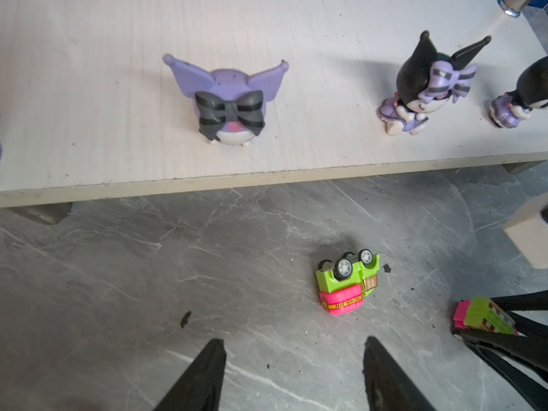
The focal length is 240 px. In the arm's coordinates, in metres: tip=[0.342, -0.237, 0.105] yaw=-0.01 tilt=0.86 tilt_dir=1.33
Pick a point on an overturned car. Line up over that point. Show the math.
Overturned car: at (348, 281)
Spot straight below the gripper: (259, 334)
Offset right in the picture ≈ 0.061 m
Offset up in the picture ≈ 0.034 m
Picture right, in the arm's axes = (cos(yaw), sin(yaw)) = (cos(-0.01), sin(-0.01)) = (1.000, -0.010)
Picture up, in the arm's axes = (-sin(yaw), cos(yaw)) = (0.010, 1.000)
Move = offset right × picture right + offset up × picture up = 0.061 × (1.000, -0.010) + 0.034 × (0.010, 1.000) = (0.061, 0.033) m
New position = tip + move = (0.342, -0.237) + (0.061, 0.033) = (0.403, -0.204) m
Length of the move = √(0.061² + 0.033²) = 0.069 m
Lined up already (within 0.02 m)? 0.069 ≥ 0.02, so no
